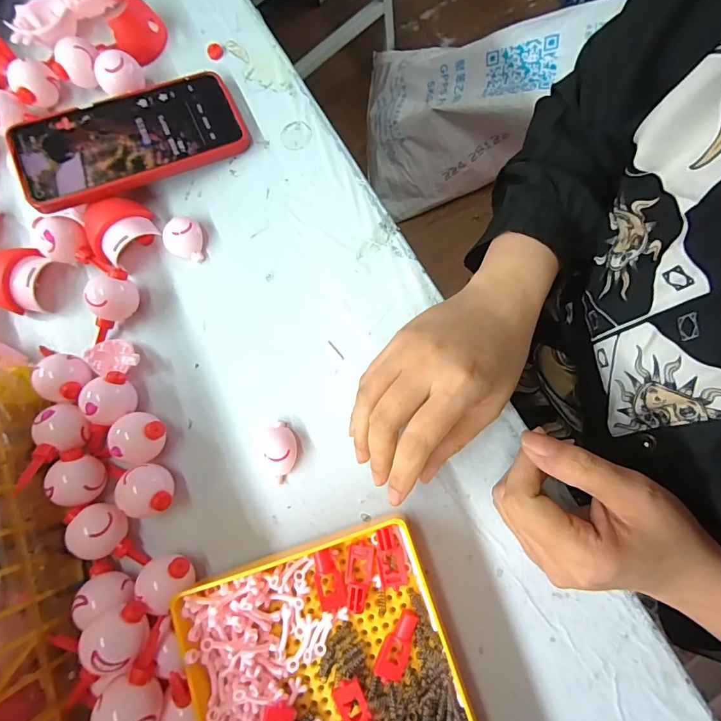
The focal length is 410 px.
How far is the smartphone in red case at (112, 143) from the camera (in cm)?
32.0
